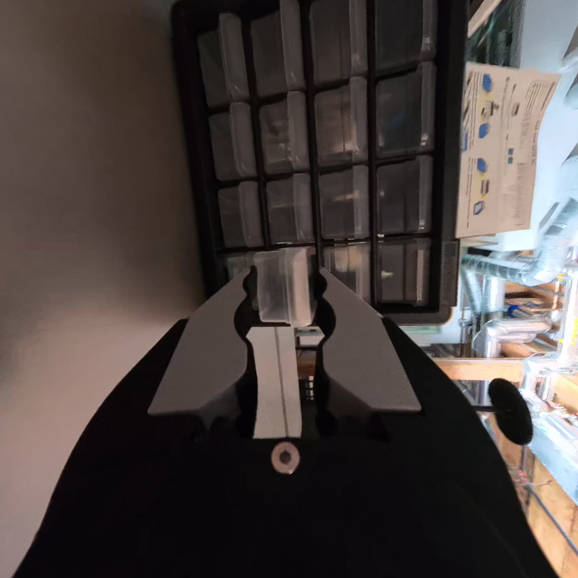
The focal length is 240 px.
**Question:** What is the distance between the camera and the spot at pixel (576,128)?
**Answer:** 207.1 cm.

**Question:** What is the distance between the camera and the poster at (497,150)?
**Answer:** 45.2 cm.

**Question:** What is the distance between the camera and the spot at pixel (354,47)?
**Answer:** 17.1 cm.

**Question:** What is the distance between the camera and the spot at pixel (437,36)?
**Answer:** 16.5 cm.

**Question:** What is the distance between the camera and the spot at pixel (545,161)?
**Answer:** 215.1 cm.

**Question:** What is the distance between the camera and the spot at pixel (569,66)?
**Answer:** 196.5 cm.

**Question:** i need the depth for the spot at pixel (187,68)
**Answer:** 19.2 cm.

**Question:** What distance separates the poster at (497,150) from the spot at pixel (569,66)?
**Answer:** 286.6 cm.

